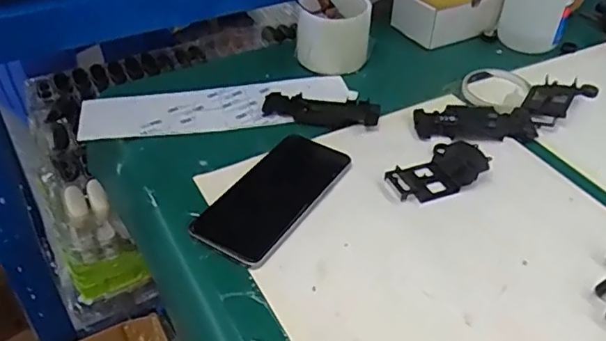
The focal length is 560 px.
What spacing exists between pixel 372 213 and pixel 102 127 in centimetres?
27.9

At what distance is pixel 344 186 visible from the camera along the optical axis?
1.675 ft

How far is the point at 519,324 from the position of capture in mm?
406

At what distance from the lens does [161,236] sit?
48.4cm

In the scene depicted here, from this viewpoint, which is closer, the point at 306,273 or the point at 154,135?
the point at 306,273

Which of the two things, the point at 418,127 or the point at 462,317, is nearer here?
the point at 462,317

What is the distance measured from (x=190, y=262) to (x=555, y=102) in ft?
1.367

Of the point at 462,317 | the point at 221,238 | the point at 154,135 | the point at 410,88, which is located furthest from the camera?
the point at 410,88

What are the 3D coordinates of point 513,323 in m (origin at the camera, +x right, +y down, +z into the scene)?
(0.154, 0.112, 0.406)

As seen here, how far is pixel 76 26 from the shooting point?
73.4 centimetres

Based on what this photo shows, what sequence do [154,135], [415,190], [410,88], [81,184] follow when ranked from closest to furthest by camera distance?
[415,190] < [154,135] < [410,88] < [81,184]

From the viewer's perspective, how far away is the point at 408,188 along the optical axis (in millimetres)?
507

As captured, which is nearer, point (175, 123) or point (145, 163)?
point (145, 163)

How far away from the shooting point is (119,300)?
0.852 metres

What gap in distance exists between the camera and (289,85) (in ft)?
2.082

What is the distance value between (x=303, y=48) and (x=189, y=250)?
0.308 meters

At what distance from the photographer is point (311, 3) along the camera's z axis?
657 mm

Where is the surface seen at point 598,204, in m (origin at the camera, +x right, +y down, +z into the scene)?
(0.264, 0.030, 0.496)

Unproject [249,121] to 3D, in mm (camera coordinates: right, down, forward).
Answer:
(-56, -52, 588)

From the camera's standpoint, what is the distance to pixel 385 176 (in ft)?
1.697

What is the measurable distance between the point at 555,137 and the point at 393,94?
19.6 cm

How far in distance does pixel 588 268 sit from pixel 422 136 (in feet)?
0.657
